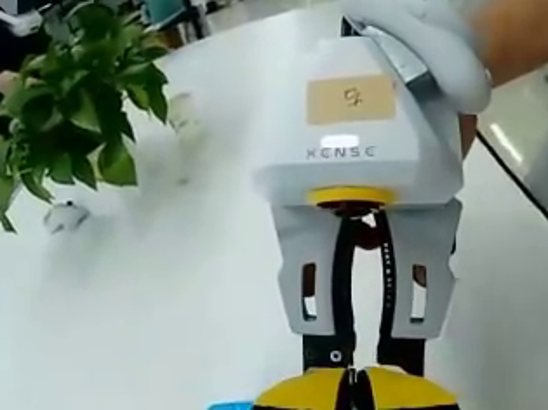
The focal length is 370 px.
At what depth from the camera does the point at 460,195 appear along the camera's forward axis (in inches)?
15.58

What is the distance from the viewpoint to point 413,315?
0.15 meters

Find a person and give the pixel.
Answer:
[11, 28]

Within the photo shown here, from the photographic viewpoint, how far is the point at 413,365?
145 mm

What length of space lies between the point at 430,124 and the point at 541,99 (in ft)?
7.36

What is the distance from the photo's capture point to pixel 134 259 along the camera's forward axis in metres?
0.51

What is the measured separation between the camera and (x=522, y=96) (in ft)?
5.77

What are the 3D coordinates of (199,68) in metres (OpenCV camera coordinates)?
(-0.264, -0.448, 1.157)

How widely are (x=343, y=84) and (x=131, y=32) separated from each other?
1.740 ft

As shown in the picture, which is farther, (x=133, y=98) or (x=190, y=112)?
(x=190, y=112)

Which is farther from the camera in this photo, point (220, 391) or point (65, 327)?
point (65, 327)

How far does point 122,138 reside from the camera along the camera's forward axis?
523mm

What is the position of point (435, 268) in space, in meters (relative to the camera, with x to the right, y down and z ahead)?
(0.068, 0.028, 0.145)

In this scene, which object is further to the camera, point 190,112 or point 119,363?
point 190,112

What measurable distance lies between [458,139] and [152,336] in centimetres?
39.0

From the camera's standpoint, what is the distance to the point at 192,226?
51.8 cm

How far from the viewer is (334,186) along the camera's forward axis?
103 mm

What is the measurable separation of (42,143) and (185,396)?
38.5 cm
